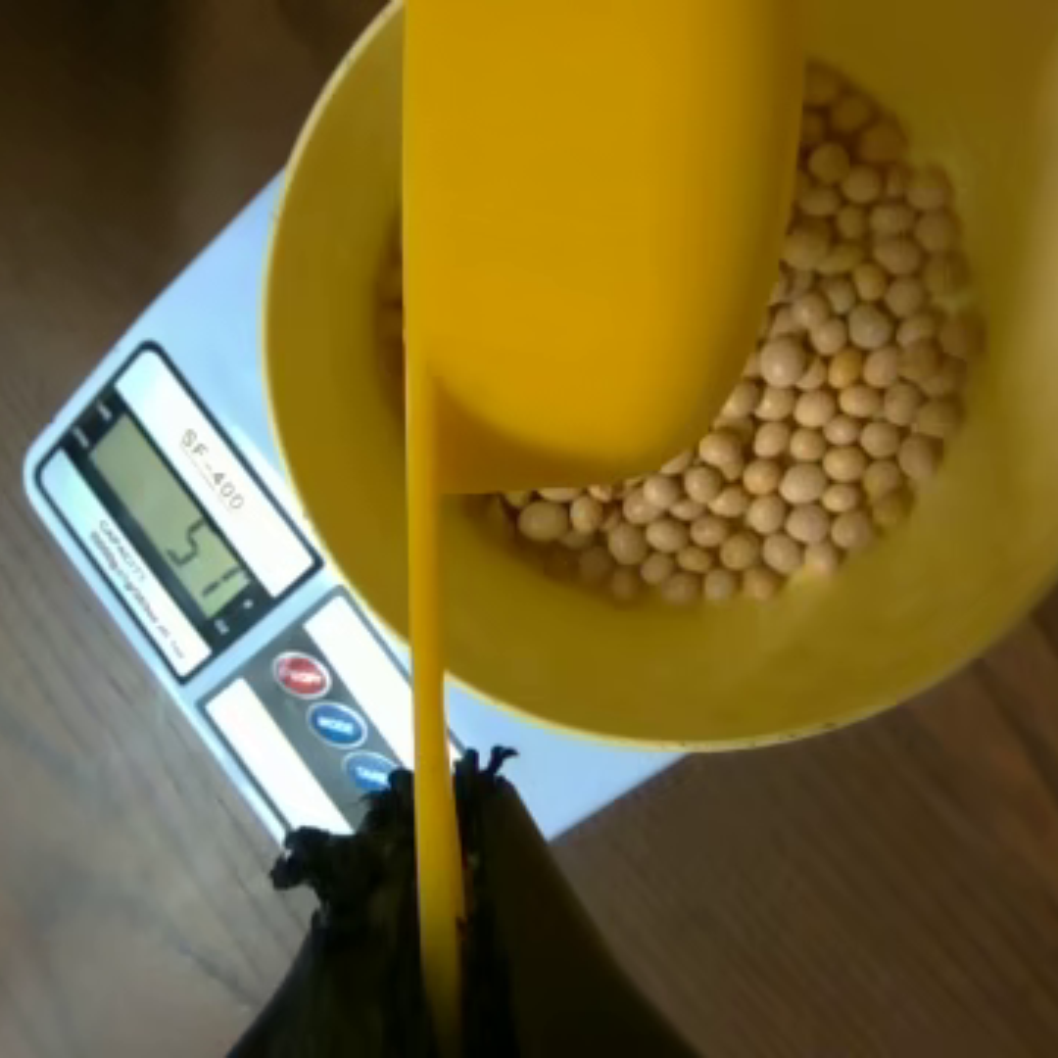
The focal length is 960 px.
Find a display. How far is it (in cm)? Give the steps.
Location: (201, 559)
Endpoints: (107, 437), (229, 599)
Span in pixels = √((229 - 107)² + (599 - 437)²) = 203 px
Physical span ≈ 5.0 cm
Depth = focal length · physical span / span in pixels = 960 · 5.0 / 203 = 23.6 cm
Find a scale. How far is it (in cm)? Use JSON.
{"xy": [163, 498], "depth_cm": 23.1}
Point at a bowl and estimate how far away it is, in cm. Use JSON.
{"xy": [997, 74], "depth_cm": 12.4}
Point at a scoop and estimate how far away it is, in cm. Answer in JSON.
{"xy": [598, 113], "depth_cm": 9.1}
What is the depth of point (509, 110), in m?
0.089
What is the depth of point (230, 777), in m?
0.240
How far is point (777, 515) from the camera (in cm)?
16.3
